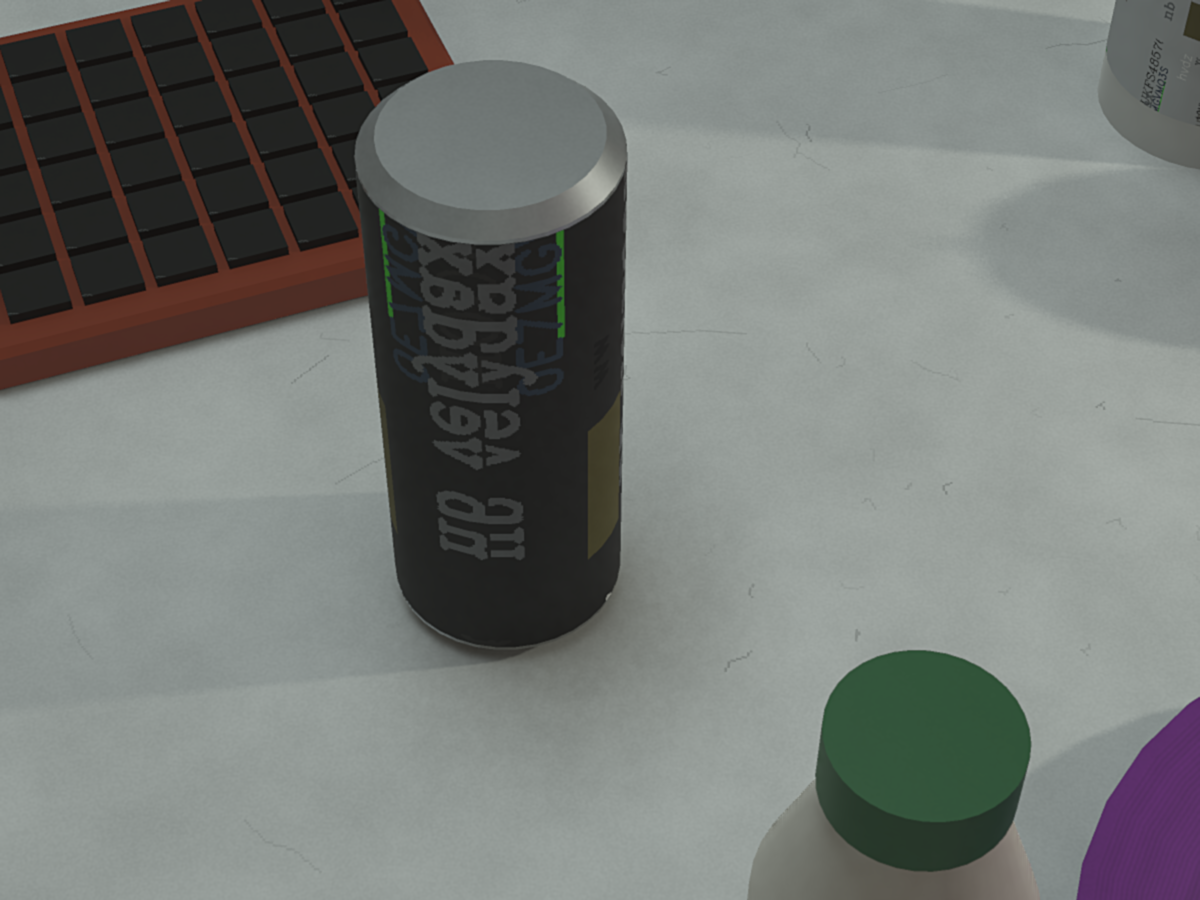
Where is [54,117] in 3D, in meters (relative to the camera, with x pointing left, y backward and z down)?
(0.151, -0.621, -0.092)

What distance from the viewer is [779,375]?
1.891 ft

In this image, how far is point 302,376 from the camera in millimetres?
576

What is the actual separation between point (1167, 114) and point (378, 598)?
264 mm

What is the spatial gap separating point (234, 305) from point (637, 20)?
0.562 ft

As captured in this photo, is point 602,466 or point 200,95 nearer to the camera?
point 602,466

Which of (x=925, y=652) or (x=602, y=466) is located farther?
(x=602, y=466)

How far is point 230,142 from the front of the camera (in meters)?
0.611

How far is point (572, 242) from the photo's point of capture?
42.6cm

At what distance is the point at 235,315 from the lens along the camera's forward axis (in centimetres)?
58.1

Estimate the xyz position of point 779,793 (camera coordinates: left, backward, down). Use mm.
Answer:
(-39, -491, 75)

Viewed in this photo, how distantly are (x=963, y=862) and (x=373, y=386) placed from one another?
0.934ft

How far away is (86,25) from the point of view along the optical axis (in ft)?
2.136

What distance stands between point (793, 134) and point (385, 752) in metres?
0.236

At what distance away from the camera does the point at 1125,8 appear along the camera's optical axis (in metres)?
0.621

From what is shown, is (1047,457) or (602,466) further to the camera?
(1047,457)

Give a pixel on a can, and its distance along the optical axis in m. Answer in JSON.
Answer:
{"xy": [498, 345], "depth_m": 0.439}

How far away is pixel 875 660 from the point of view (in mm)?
331
